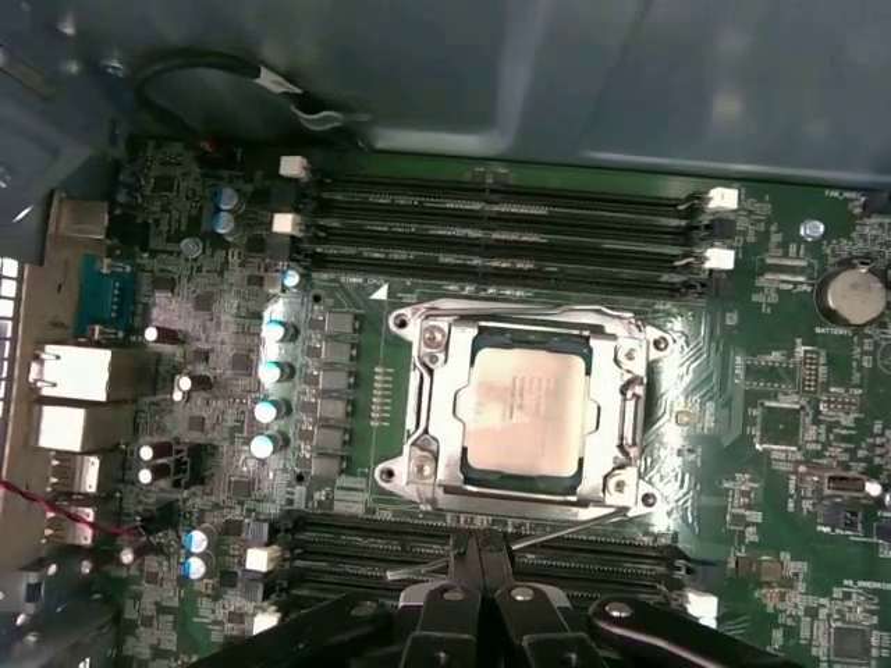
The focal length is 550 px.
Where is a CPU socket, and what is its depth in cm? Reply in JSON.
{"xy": [524, 423], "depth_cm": 19.1}
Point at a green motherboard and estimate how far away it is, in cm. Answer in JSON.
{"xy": [766, 427], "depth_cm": 19.7}
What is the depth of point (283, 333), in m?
0.195
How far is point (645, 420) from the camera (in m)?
0.198
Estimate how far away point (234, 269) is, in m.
0.205
